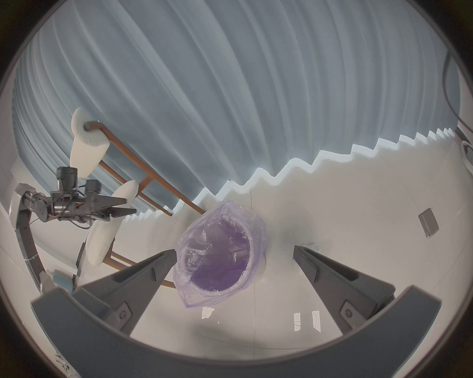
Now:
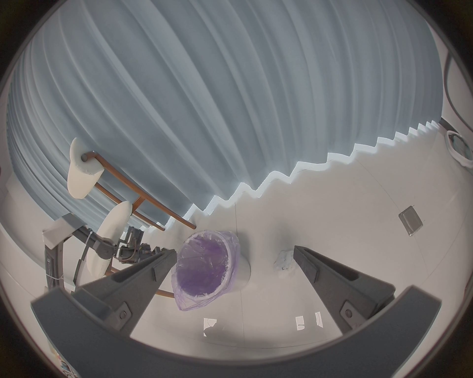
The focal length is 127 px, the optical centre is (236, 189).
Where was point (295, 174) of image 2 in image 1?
[318, 163]
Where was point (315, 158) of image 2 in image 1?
[339, 148]
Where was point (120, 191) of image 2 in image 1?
[126, 171]
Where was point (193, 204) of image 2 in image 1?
[204, 188]
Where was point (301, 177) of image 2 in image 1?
[323, 167]
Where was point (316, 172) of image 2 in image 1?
[338, 163]
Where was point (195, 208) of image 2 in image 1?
[206, 192]
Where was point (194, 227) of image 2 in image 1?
[204, 213]
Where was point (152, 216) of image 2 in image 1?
[160, 199]
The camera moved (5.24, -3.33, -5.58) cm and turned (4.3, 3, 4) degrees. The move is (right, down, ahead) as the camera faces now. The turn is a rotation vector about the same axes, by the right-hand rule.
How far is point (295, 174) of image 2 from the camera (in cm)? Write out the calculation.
In image 1: (318, 163)
Lens distortion: too large to triangulate
Estimated depth ~ 72.9 cm
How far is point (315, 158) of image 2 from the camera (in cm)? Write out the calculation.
In image 1: (339, 148)
Lens distortion: too large to triangulate
Estimated depth ~ 64.3 cm
